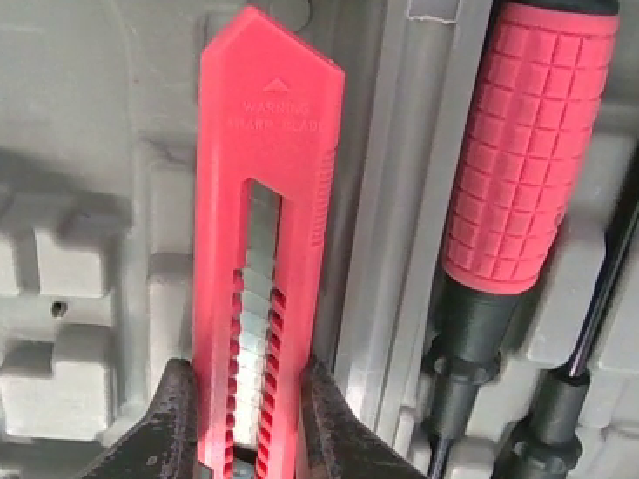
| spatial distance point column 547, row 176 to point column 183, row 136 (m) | 0.070 |
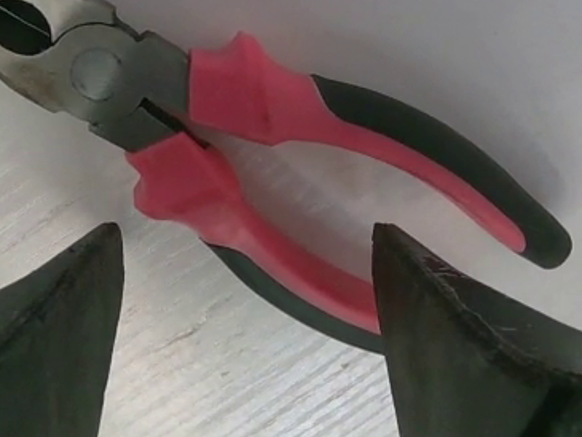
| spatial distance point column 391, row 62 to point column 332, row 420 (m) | 0.108 |
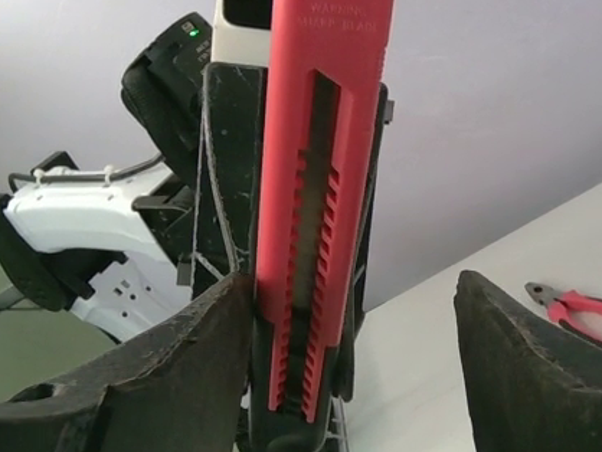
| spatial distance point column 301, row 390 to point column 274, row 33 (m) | 0.102 |
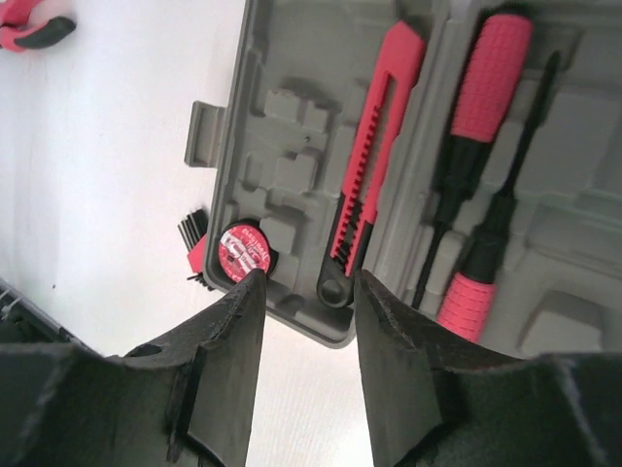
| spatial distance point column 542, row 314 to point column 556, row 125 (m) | 0.084 |
